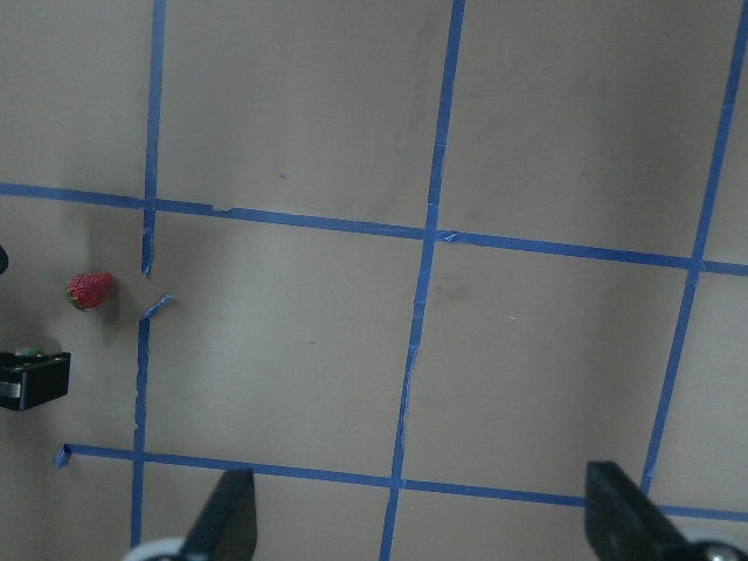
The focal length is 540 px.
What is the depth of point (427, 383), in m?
0.498
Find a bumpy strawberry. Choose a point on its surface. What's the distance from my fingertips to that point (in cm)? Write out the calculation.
Where the fingertips would meet: pixel (417, 477), depth ≈ 16.0 cm
Bumpy strawberry: pixel (87, 291), depth ≈ 45.7 cm
Ahead = object depth − fingertip depth = 45.7 − 16.0 = 29.7 cm
Right of the fingertips ≈ -25.5 cm
Down from the fingertips ≈ -5.0 cm
Distance = √(ahead² + right² + down²) = √(29.7² + (-25.5)² + (-5.0)²) = 39.5 cm
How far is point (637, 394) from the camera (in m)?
0.499
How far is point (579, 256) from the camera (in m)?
0.476
